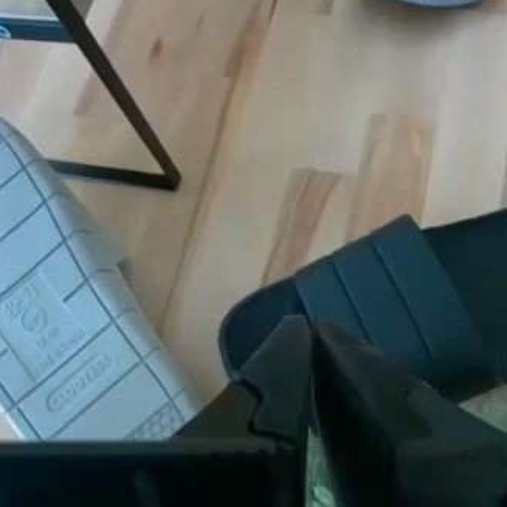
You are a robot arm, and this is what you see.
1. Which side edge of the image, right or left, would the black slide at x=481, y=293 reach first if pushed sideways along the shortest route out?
Right
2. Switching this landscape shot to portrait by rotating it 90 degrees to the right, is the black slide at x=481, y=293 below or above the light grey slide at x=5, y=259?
Below
